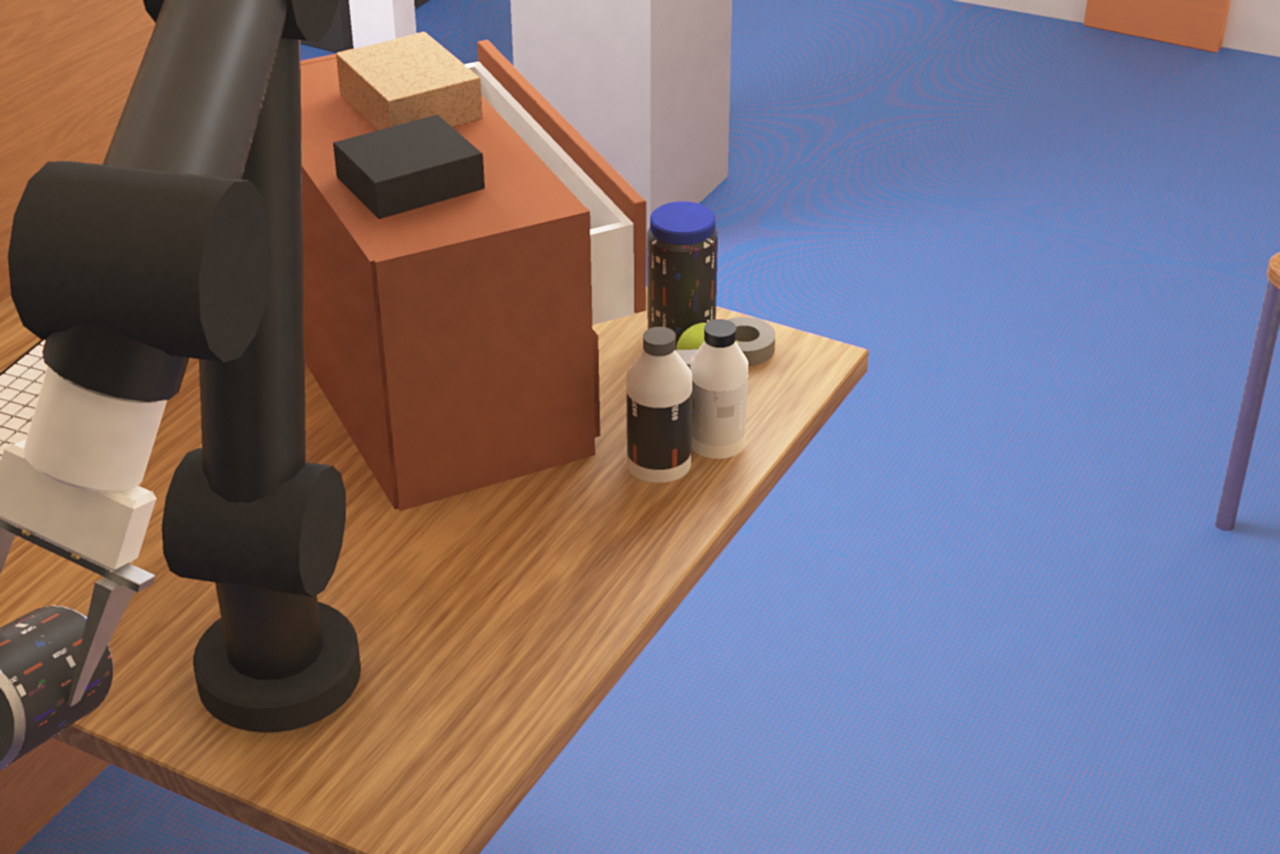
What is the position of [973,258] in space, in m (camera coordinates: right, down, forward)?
(0.608, -0.307, 3.544)

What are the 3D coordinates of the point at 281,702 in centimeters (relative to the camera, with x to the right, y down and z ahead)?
(-28.7, 22.1, 155.5)

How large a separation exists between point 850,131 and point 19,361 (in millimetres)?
2298

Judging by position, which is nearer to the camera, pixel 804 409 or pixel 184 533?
pixel 184 533

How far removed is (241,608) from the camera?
5.027 ft

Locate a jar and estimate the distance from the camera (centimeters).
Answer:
(681, 266), 196.2 centimeters

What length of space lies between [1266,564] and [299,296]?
1841 mm

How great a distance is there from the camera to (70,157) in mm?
2138

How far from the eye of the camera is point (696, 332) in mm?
1947

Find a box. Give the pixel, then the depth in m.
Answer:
[409,82], 1.831 m

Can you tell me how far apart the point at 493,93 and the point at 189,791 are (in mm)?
808

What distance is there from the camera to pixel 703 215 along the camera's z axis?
1971 mm

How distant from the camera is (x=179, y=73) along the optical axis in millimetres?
1180

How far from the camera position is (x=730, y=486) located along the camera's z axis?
1.84m

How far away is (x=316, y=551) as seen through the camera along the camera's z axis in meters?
1.51

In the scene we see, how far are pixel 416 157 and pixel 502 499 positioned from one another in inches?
12.97

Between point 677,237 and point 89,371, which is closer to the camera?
point 89,371

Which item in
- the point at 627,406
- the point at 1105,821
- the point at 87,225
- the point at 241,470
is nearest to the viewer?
the point at 87,225

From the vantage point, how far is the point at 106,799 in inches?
97.37
